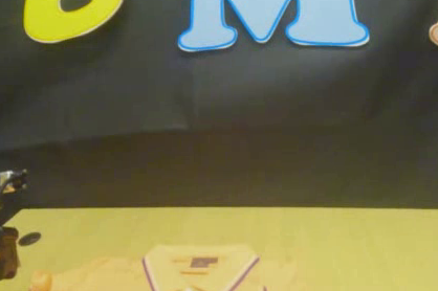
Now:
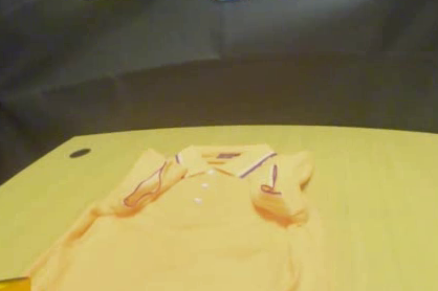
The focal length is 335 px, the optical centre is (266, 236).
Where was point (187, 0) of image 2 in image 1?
[148, 50]
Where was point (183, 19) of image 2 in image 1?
[144, 74]
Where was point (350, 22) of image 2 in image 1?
[338, 85]
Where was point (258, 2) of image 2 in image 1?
[232, 57]
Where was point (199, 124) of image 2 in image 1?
[161, 201]
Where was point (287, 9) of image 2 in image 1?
[267, 68]
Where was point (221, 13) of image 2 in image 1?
[188, 69]
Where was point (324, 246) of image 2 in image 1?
out of view
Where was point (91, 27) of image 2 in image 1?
[37, 77]
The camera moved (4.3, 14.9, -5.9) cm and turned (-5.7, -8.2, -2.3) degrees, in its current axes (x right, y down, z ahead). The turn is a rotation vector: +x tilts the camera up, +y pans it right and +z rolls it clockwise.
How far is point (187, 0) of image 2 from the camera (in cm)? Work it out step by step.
In image 1: (148, 50)
Lens distortion: too large to triangulate
Depth by eye ≈ 56.4 cm
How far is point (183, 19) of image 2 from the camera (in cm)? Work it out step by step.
In image 1: (144, 74)
Lens distortion: too large to triangulate
Depth by eye ≈ 59.6 cm
